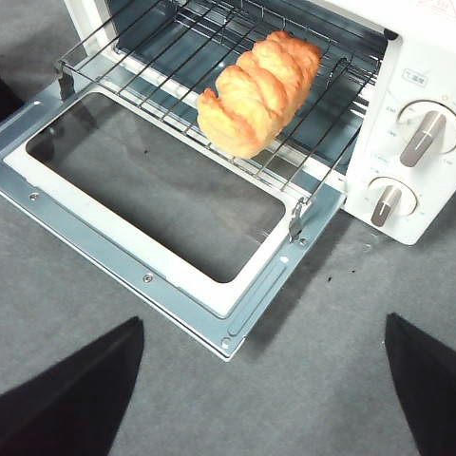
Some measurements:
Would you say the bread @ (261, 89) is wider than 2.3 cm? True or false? True
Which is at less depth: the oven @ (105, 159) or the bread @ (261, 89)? The bread
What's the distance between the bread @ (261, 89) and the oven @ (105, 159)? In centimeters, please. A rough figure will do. 19 cm
